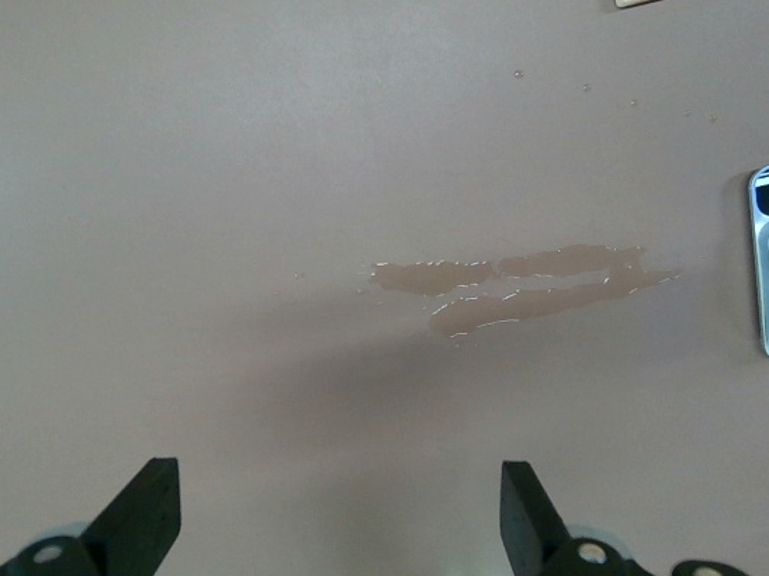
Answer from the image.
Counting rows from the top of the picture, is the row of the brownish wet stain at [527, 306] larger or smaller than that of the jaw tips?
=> The row number is smaller for the brownish wet stain at [527, 306].
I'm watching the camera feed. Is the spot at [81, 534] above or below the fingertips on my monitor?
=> In the image, the spot at [81, 534] is below the fingertips.
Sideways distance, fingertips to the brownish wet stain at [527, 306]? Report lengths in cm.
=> Around 16.8 centimeters to the right.
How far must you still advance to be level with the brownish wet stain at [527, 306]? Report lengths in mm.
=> About 408 millimeters.
